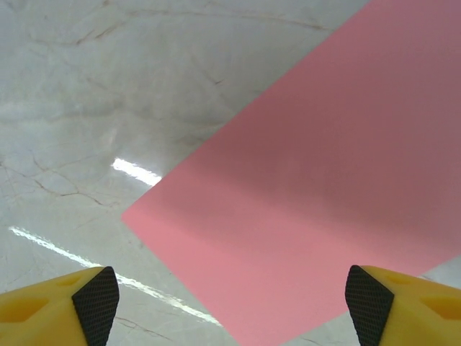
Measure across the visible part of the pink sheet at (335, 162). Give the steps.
Real size: about 9.8 cm
Edges: (271, 86), (426, 269)
Apparent size = sqrt((426 - 271)^2 + (269 - 86)^2) = 240 px
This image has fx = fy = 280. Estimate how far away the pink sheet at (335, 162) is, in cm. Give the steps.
Depth = focal length * real size / apparent size = 280 * 9.8 / 240 = 11.4 cm
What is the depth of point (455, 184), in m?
0.105
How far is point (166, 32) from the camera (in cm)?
10.3
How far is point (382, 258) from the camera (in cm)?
11.8
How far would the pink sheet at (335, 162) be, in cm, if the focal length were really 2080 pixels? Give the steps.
Depth = focal length * real size / apparent size = 2080 * 9.8 / 240 = 84.9 cm
